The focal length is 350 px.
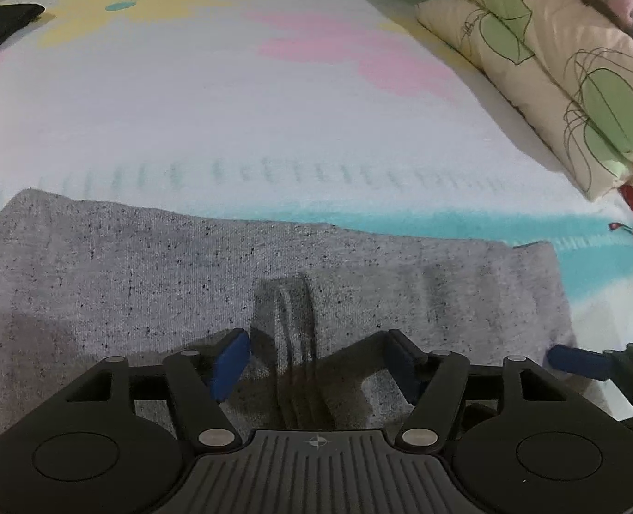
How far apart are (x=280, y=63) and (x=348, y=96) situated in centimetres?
7.7

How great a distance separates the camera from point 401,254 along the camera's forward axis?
0.579 feet

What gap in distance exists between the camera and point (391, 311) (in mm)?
154

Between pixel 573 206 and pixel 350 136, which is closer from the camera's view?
pixel 350 136

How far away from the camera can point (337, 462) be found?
0.056 m

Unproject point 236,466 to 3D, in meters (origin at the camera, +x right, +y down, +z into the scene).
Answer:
(-0.015, 0.038, 0.054)

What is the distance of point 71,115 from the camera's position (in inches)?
7.77

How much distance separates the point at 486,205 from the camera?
268 mm

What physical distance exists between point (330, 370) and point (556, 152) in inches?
18.63

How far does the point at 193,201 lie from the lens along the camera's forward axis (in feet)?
0.613

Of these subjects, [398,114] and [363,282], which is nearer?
[363,282]

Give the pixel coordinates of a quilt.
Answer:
(575, 87)

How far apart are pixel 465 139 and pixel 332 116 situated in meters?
0.153

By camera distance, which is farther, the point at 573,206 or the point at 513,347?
the point at 573,206

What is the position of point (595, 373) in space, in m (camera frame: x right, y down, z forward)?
(0.165, 0.069, 0.145)

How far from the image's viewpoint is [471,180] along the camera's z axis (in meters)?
0.281

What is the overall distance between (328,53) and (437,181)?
20.7cm

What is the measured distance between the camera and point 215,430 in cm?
6.4

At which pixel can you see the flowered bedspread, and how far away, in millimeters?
(228, 133), 225 millimeters
